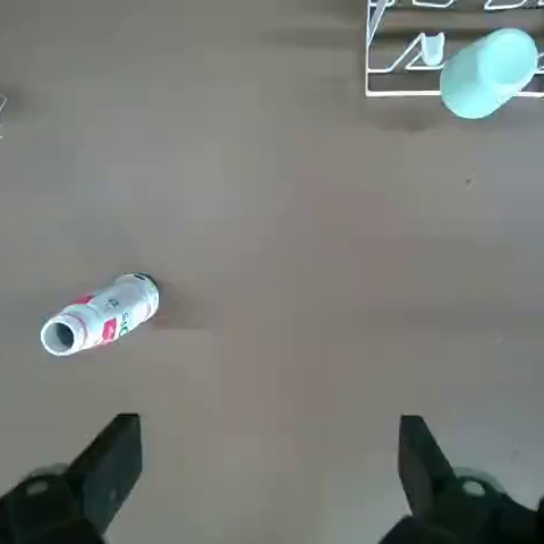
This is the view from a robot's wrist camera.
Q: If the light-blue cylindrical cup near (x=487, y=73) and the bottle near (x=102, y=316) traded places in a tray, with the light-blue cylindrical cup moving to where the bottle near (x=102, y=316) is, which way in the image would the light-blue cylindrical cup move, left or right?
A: left
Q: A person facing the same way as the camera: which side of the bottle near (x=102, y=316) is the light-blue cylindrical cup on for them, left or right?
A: right
